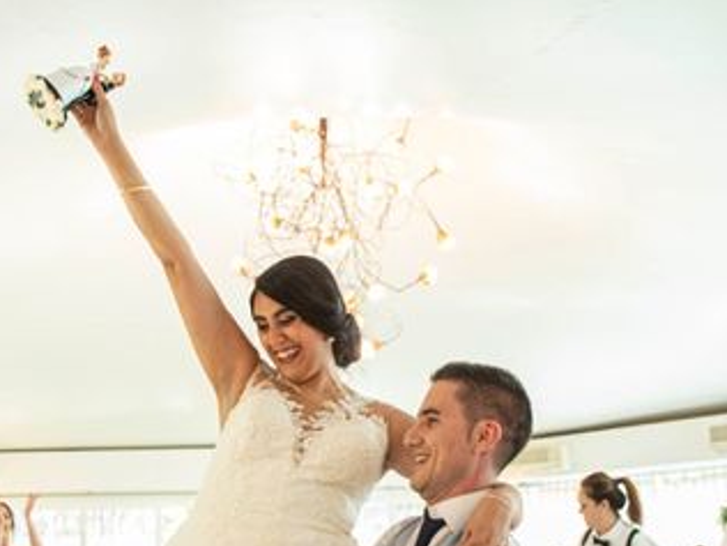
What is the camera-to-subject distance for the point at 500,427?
6.38 feet

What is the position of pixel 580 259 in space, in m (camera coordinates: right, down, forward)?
(1.48, -0.09, 7.87)

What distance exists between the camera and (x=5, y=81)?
15.3 feet

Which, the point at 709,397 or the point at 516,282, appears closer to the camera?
the point at 516,282

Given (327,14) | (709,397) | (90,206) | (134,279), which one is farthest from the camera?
(709,397)

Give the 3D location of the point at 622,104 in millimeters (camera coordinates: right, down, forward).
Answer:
(1196, -773, 5418)

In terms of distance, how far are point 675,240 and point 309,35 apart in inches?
141

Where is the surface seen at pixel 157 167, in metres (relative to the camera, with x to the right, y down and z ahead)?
(-1.14, -0.58, 6.37)

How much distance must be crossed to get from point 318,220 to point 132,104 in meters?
1.75

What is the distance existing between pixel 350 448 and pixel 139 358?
27.5ft

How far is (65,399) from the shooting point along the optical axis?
11226 mm

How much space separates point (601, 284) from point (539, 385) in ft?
9.54

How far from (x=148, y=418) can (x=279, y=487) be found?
10.6 meters

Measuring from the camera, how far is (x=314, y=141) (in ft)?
20.3

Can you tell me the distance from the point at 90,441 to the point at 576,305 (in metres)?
6.57

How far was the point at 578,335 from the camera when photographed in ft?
31.4

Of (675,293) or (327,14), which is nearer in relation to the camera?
(327,14)

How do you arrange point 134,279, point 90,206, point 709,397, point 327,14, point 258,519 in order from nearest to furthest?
1. point 258,519
2. point 327,14
3. point 90,206
4. point 134,279
5. point 709,397

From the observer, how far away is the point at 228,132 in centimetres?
593

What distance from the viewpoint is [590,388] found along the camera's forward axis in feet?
36.4

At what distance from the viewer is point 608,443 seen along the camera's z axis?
1240 centimetres

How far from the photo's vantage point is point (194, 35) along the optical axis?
4.48 m

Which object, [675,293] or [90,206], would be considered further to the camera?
[675,293]
